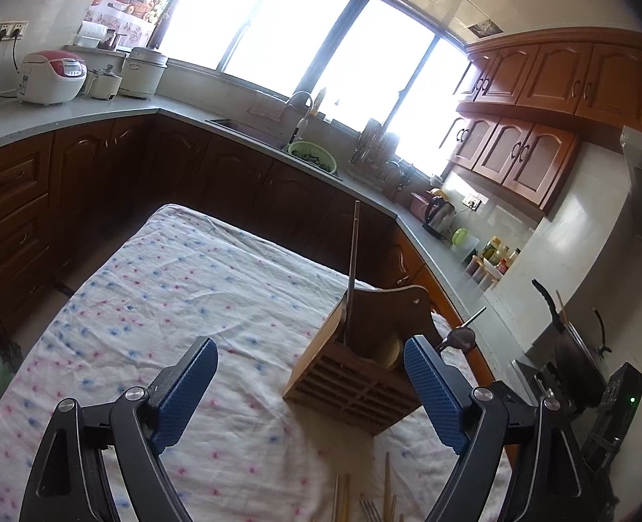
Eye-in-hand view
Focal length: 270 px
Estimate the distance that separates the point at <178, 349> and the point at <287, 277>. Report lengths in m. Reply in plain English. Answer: About 0.270 meters.
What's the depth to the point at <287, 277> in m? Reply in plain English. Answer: Around 0.514 meters.
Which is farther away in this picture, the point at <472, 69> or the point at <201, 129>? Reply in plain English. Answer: It's the point at <472, 69>.
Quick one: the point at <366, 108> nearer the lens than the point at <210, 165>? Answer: no
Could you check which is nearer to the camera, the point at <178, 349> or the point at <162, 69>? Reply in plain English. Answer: The point at <178, 349>.
